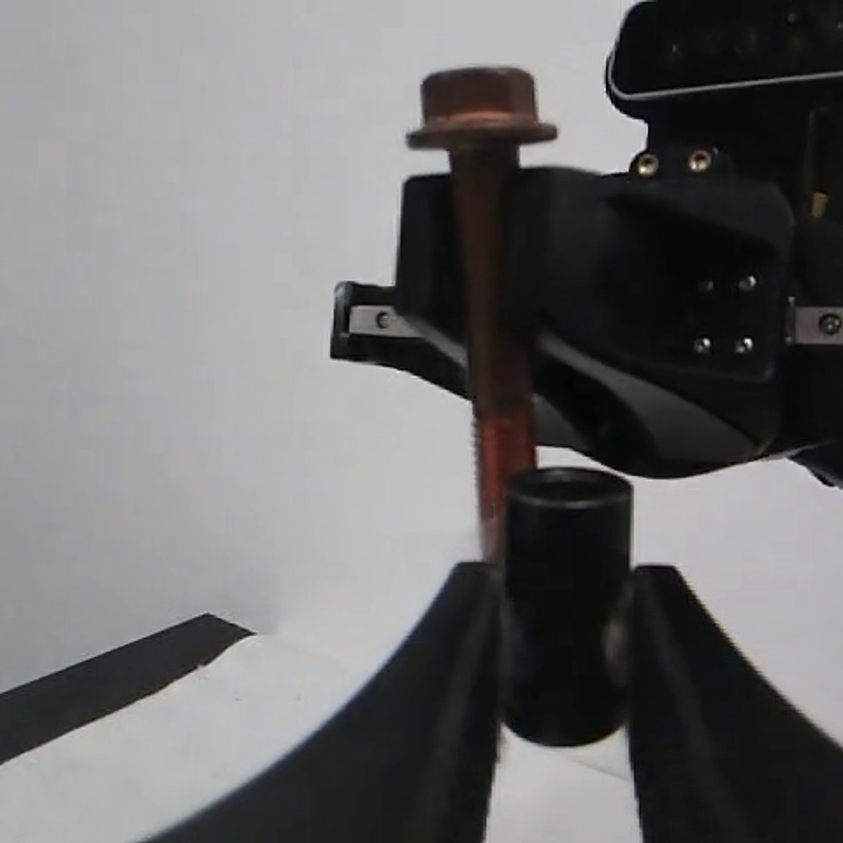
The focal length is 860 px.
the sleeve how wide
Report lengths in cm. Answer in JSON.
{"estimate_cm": 1.4}
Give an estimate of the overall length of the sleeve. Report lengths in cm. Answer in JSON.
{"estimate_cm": 3.4}
